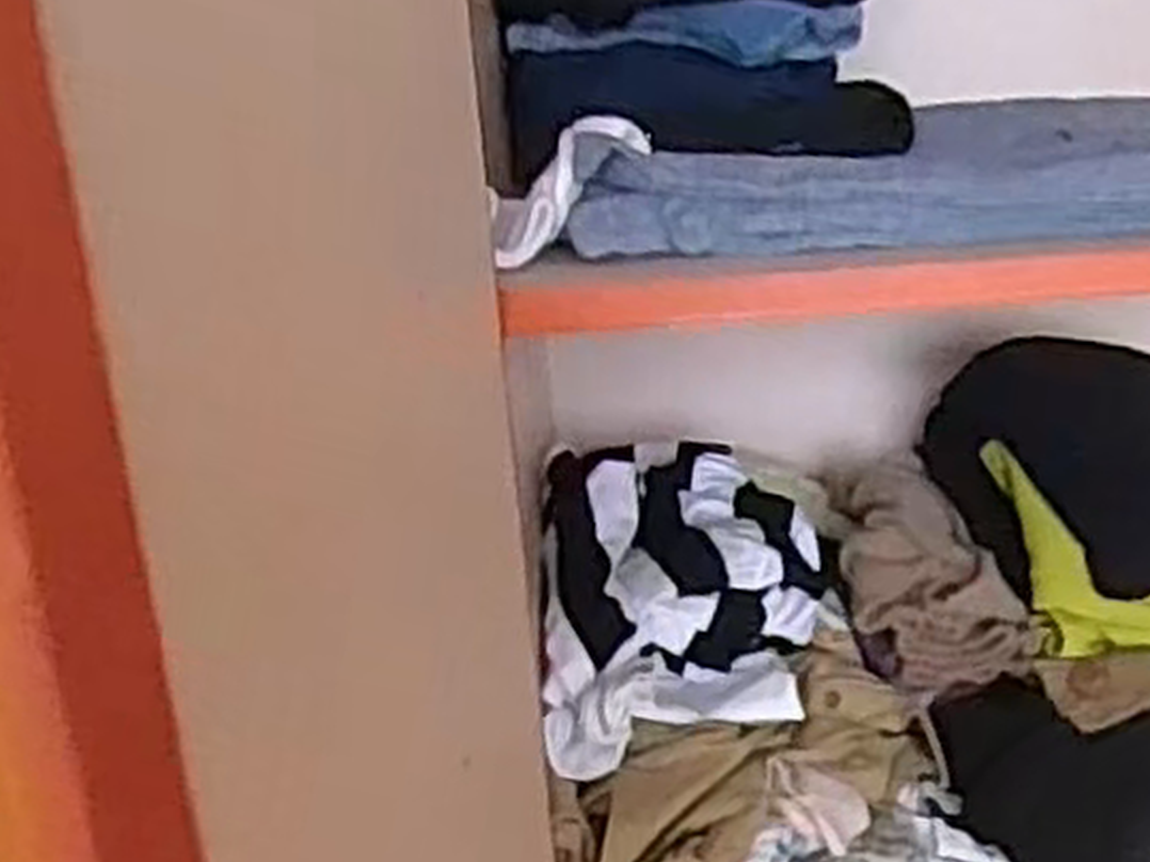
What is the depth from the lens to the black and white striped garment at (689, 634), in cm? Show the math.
Edges: (601, 448), (599, 781)
Physical size across the line of sight ≈ 22.5 cm
Apparent size = √((601 - 599)² + (781 - 448)²) = 333 px
Focal length ≈ 1580 px
Depth = focal length × physical size / apparent size = 1580 × 22.5 / 333 = 106.8 cm
